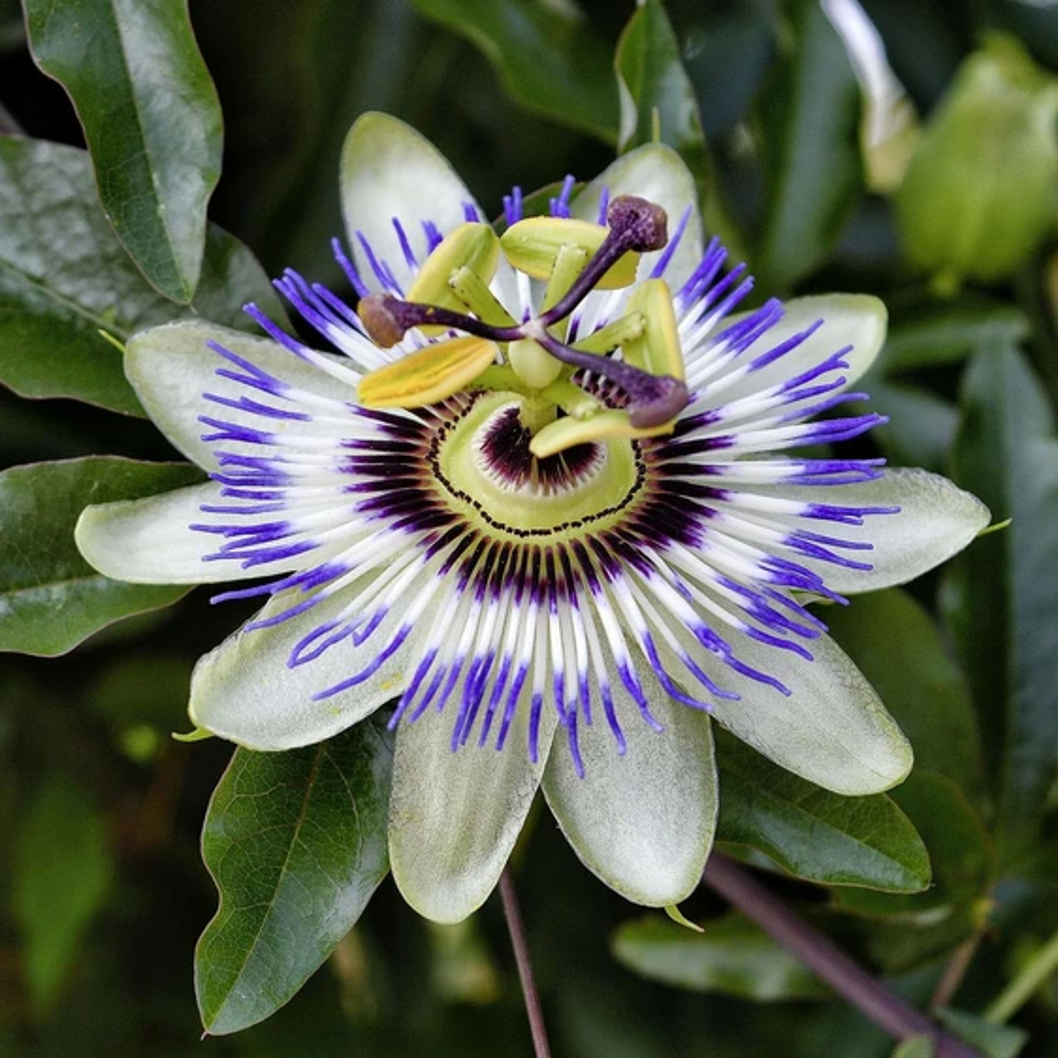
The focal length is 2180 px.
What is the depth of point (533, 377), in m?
0.192
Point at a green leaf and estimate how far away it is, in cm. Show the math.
Location: (290, 868)
Edge pixels: (219, 1034), (358, 725)
Size in the image = √((358 − 219)² + (1034 − 725)²) = 339 px
True size ≈ 3.0 cm
Distance = focal length × true size / size in the image = 2180 × 3.0 / 339 = 19.3 cm
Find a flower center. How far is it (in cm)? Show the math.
Location: (539, 328)
Edge pixels: (366, 328), (674, 324)
Size in the image = √((674 − 366)² + (328 − 324)²) = 308 px
True size ≈ 2.6 cm
Distance = focal length × true size / size in the image = 2180 × 2.6 / 308 = 18.4 cm
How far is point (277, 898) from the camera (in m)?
0.193
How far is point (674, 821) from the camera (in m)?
0.194
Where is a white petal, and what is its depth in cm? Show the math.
Location: (287, 693)
Edge pixels: (191, 701), (413, 657)
Size in the image = √((413 − 191)² + (701 − 657)²) = 226 px
True size ≈ 2.0 cm
Distance = focal length × true size / size in the image = 2180 × 2.0 / 226 = 19.3 cm
